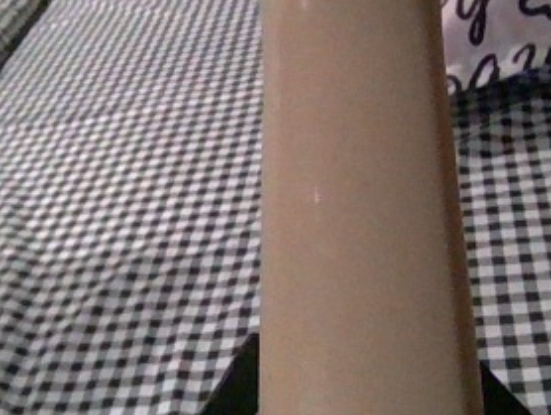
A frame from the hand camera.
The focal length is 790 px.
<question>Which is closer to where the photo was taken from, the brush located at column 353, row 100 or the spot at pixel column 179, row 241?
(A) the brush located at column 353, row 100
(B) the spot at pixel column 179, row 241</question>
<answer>A</answer>
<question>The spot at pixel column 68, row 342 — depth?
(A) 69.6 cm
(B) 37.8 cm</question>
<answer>A</answer>
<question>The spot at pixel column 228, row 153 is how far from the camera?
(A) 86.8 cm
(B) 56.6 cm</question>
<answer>A</answer>
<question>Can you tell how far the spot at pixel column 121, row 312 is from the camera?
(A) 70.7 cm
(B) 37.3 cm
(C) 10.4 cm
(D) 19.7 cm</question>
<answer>A</answer>
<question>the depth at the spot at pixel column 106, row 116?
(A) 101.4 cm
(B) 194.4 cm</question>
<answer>A</answer>
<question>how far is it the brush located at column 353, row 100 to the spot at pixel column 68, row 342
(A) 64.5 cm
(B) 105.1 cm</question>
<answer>A</answer>
